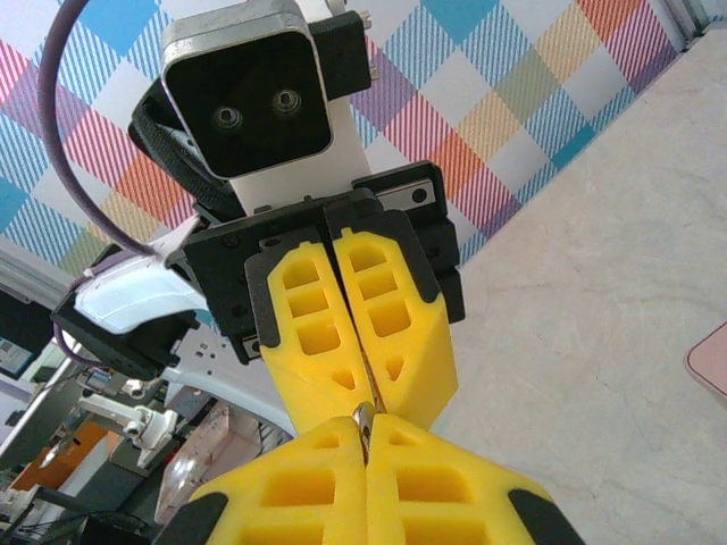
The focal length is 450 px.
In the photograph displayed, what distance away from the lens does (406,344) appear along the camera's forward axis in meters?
0.113

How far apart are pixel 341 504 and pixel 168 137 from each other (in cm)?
19.6

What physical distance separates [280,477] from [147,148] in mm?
208

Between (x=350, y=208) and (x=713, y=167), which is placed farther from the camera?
(x=713, y=167)

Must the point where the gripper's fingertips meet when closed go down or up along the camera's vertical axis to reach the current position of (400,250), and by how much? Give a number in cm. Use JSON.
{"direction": "up", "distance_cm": 4.2}

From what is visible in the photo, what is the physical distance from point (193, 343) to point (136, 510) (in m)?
3.288

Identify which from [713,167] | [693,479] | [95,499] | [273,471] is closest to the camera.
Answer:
[273,471]

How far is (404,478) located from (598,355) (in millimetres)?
492

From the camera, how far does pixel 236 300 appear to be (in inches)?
6.67

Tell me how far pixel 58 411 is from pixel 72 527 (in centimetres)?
228.3

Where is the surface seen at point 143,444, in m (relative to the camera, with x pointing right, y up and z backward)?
(-0.644, -0.512, -1.330)

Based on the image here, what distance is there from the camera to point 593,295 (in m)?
0.538

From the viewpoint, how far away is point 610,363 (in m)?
0.471

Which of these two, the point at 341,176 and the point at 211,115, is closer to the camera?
the point at 211,115

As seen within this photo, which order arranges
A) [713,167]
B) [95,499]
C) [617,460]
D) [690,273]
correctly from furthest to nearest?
[95,499] → [713,167] → [690,273] → [617,460]

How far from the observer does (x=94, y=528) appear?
2.587m

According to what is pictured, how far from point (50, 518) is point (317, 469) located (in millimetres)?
3487

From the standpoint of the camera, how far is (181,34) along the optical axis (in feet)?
0.396

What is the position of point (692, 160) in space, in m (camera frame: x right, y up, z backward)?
(0.413, 0.140, -0.546)

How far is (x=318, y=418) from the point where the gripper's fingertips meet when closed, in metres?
0.025

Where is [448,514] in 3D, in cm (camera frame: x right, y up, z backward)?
(1.2, -3.2, -5.9)

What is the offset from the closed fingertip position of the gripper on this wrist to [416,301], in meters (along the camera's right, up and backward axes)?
(0.014, 0.028, -0.028)

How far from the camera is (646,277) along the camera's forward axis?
499 millimetres

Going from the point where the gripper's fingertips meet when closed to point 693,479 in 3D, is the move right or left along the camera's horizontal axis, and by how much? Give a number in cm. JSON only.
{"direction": "right", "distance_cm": 27.2}

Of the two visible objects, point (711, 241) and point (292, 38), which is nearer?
point (292, 38)

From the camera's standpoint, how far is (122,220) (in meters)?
0.714

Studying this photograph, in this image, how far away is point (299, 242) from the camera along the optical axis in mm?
145
